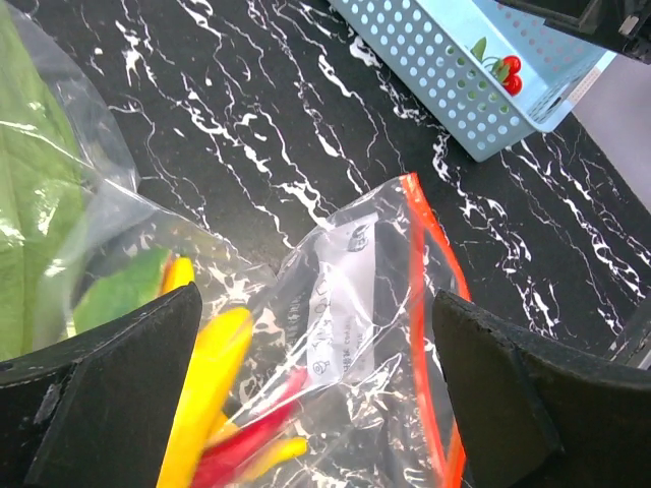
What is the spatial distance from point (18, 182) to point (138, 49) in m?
0.193

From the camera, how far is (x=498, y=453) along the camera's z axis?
0.091 metres

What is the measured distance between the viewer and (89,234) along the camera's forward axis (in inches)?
9.10

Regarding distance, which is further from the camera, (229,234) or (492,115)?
(492,115)

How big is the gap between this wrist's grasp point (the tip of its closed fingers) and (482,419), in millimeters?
70

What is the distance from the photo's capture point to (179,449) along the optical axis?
0.217m

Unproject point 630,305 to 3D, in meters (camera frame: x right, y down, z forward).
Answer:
(0.358, 0.067, 0.451)

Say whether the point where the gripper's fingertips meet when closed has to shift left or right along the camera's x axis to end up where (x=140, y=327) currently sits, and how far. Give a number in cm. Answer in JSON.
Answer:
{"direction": "left", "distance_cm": 4.4}

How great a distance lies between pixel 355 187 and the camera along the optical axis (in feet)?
1.223

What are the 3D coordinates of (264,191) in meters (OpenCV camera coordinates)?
(-0.045, -0.047, 0.341)

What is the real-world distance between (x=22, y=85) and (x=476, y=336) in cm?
27.3

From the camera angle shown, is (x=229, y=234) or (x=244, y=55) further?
(x=244, y=55)

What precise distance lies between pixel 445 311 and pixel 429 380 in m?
0.228

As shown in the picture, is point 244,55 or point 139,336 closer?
point 139,336

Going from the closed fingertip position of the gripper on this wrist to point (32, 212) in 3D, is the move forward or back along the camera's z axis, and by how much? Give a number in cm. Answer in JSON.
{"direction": "forward", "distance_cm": 5.8}

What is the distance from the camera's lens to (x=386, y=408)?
0.316m

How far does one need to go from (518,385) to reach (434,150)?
36.9 cm

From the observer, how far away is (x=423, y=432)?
31.6 centimetres

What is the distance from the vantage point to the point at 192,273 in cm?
28.1

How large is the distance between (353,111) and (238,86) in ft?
0.375

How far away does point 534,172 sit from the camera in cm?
46.1

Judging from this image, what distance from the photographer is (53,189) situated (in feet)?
0.710

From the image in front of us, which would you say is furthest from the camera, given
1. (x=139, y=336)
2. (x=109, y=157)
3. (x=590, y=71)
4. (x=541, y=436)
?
(x=590, y=71)

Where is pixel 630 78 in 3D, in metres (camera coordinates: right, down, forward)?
(0.395, -0.212, 0.498)

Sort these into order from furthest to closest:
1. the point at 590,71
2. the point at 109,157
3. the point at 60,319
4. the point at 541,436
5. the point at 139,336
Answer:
the point at 590,71 > the point at 109,157 > the point at 60,319 > the point at 139,336 > the point at 541,436

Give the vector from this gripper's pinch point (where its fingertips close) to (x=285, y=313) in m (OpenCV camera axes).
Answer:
(-0.024, 0.034, 0.167)

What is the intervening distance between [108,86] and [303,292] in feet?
0.760
